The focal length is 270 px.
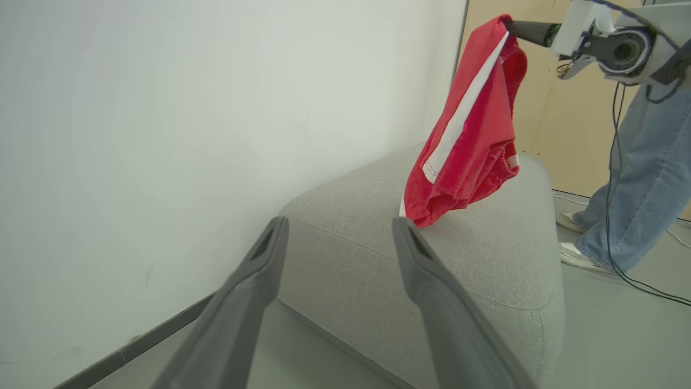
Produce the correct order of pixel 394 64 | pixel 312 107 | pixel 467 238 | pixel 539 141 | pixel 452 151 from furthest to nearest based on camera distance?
pixel 539 141 → pixel 394 64 → pixel 312 107 → pixel 467 238 → pixel 452 151

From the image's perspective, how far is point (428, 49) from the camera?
1.38 m

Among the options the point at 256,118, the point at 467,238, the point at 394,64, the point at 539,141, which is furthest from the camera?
the point at 539,141

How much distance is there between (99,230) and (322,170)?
2.089 feet

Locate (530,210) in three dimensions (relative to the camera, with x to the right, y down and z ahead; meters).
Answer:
(0.406, 0.050, 0.570)

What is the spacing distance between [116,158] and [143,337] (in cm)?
42.8

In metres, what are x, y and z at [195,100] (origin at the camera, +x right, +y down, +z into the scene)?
(-0.320, -0.188, 0.557)

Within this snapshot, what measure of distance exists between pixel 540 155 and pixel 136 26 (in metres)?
1.91

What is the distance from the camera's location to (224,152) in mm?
647

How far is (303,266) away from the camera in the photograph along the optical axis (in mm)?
537

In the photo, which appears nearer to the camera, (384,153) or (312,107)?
(312,107)

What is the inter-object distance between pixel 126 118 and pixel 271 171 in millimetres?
373

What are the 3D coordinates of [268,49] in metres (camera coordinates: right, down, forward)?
(-0.195, -0.350, 0.661)

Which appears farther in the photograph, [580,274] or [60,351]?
[580,274]

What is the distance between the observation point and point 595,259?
2.952 ft

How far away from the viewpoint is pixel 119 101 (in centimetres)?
45.2

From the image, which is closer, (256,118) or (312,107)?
(256,118)

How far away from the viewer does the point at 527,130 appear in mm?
1563

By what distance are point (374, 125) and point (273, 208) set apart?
1.946ft

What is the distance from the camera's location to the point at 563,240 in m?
1.10

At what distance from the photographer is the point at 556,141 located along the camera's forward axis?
1509 mm

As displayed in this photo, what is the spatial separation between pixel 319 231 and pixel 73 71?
0.48 m

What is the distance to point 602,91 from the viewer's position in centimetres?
132.2
